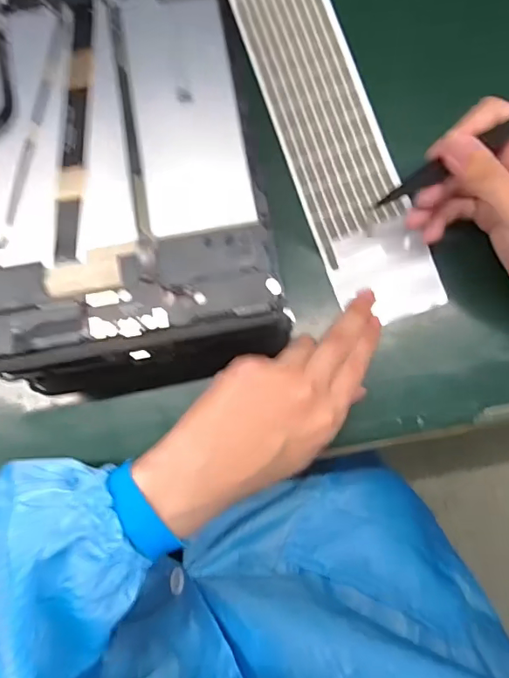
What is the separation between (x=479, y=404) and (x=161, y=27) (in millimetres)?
293

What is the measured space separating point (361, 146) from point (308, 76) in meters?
0.07

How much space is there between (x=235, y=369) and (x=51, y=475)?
0.12m

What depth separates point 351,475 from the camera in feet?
1.57

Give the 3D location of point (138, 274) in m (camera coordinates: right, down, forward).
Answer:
(-0.056, -0.031, 0.244)

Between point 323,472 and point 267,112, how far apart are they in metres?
0.32

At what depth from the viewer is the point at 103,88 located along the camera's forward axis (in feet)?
0.85

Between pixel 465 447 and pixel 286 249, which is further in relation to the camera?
pixel 465 447

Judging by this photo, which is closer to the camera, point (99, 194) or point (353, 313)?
point (99, 194)

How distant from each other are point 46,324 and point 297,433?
141mm

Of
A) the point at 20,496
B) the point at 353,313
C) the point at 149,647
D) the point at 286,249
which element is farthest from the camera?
the point at 149,647

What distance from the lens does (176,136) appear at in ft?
0.85

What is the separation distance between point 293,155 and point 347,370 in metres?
0.16

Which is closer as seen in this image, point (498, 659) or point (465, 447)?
point (498, 659)

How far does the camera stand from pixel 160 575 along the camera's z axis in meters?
0.43

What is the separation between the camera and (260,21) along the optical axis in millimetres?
366

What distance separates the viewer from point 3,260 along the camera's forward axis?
0.25m

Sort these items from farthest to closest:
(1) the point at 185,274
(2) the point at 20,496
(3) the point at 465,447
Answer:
(3) the point at 465,447 → (2) the point at 20,496 → (1) the point at 185,274

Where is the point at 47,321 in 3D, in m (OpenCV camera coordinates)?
(-0.100, -0.009, 0.247)

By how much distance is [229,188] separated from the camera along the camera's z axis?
0.824ft

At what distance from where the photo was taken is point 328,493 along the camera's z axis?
1.530ft

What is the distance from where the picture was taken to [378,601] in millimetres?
423

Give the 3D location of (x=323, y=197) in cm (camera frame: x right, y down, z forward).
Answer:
(4.9, -9.9, 35.1)
